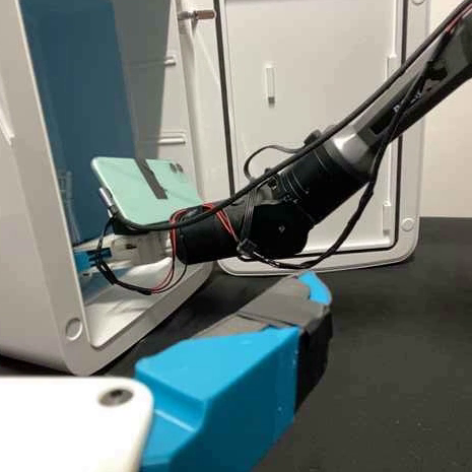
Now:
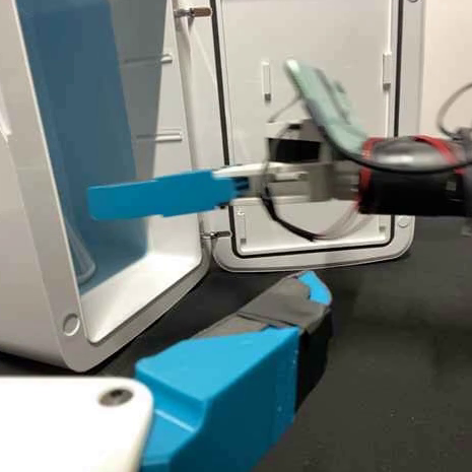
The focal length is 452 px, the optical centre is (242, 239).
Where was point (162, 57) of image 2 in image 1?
[166, 59]
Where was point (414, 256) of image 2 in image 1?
[418, 259]
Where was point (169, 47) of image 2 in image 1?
[172, 49]
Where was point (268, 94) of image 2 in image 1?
[272, 97]
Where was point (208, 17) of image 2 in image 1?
[212, 20]
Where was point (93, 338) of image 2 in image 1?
[96, 342]
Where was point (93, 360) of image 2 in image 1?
[96, 365]
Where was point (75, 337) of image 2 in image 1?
[78, 341]
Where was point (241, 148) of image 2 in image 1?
[244, 151]
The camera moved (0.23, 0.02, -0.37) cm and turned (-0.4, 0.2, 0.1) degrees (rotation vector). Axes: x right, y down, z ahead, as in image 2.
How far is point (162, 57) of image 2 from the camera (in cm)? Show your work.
Same point in image 1: (166, 59)
Lens distortion: small
Corrected for the turn = (166, 59) rotated by (0.4, -0.2, -0.1) degrees = (164, 55)
Parallax in x = 164 − 162 = 2 px, too small to triangulate
Depth by eye ≈ 51.4 cm
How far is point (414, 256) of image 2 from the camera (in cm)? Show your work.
Same point in image 1: (418, 259)
Lens distortion: small
Corrected for the turn = (418, 259) rotated by (0.4, -0.2, -0.1) degrees = (416, 256)
Parallax in x = 416 − 414 = 2 px, too small to triangulate
Depth by eye ≈ 61.0 cm
